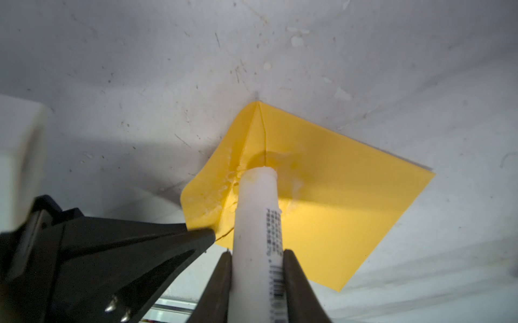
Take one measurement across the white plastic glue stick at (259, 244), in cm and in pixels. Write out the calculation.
Actual span ≈ 2.3 cm
Edges: (233, 244), (282, 244)
Apparent span = 282 - 233 = 49 px
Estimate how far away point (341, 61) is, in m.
0.093
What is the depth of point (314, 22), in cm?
8.9
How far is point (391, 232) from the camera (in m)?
0.126
